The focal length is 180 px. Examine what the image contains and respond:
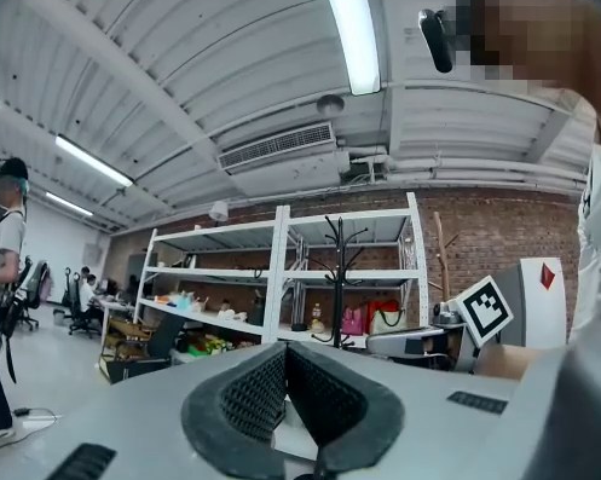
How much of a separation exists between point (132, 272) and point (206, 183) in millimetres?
2097

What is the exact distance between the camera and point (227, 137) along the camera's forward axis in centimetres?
190.9

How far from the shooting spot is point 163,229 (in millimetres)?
3290

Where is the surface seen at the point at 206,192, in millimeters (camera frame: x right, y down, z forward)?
(-1651, -857, 2947)

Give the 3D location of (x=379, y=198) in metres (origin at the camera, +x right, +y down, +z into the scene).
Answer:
(0.913, -0.482, 2.038)

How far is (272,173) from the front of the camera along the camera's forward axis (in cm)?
199.5

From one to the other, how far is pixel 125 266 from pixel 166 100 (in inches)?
167.65

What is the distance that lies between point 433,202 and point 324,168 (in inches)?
50.42

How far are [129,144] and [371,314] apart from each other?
341.8 centimetres

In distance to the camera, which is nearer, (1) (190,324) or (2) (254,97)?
(2) (254,97)

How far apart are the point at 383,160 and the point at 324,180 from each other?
678mm

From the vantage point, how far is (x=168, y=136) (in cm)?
176.7

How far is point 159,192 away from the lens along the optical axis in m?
2.898

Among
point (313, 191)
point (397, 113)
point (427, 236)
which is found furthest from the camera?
point (313, 191)

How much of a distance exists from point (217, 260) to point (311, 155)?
183.5 centimetres

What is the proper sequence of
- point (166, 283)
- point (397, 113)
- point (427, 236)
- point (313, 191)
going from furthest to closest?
1. point (166, 283)
2. point (313, 191)
3. point (427, 236)
4. point (397, 113)

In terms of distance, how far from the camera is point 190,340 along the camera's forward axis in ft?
5.213

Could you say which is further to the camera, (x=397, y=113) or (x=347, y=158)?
(x=347, y=158)

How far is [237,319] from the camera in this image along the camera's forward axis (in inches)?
54.65

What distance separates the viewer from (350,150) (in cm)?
178.9

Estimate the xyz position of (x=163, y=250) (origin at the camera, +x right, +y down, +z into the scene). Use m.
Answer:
(-2.591, 0.177, 2.934)

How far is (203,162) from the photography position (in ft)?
7.444

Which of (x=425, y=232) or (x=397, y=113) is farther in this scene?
(x=425, y=232)
